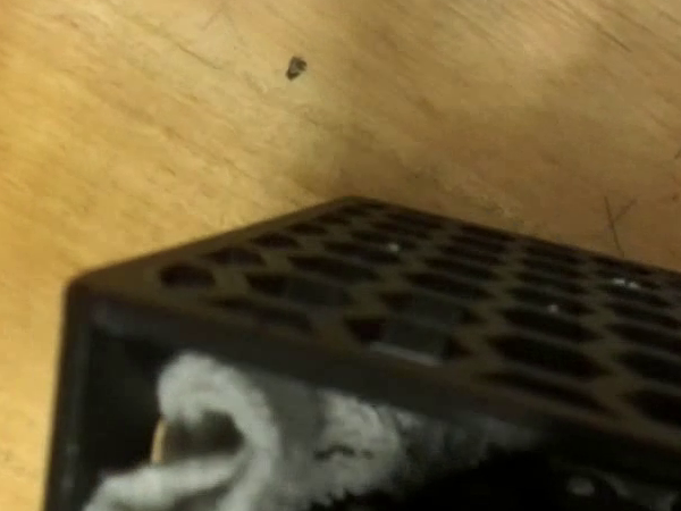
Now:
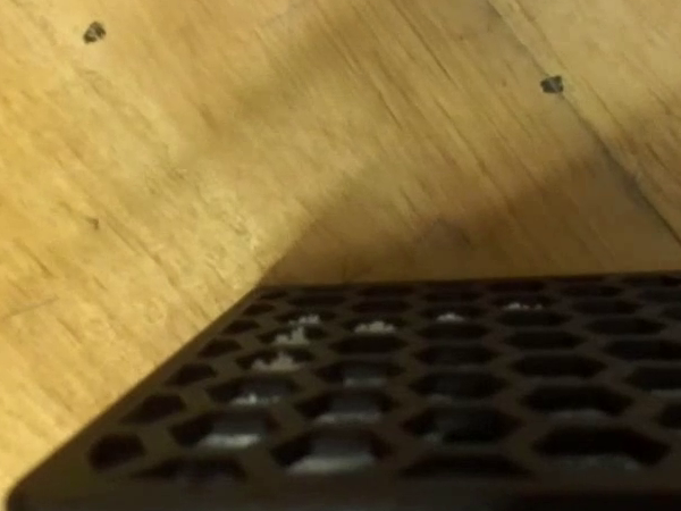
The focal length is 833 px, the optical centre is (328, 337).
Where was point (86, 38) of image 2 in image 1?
[289, 75]
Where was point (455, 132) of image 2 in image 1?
out of view
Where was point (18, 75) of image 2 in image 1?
[234, 134]
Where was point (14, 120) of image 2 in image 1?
[241, 178]
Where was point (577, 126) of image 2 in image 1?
out of view
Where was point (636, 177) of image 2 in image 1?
out of view
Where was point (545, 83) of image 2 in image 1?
out of view
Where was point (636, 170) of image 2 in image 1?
out of view
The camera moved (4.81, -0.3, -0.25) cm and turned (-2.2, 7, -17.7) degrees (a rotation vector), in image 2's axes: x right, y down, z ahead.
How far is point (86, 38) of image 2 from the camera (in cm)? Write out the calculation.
In image 1: (289, 75)
Lens distortion: small
Corrected for the turn = (289, 75) rotated by (2.2, -7, 17.7) degrees = (275, 23)
Parallax in x = 275 - 86 = 189 px
Pixels from centre = 275 - 328 = -53 px
Depth = (focal length × move right - pixels from centre × move ahead) / parallax = (833 × 4.81 - (-53) × (-0.25)) / 189 = (4006.73 - 13.25) / 189 = 3993.48 / 189 = 21.1 cm
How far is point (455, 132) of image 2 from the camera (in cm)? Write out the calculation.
In image 1: out of view, so can't triangulate
Depth by eye ≈ 20.8 cm
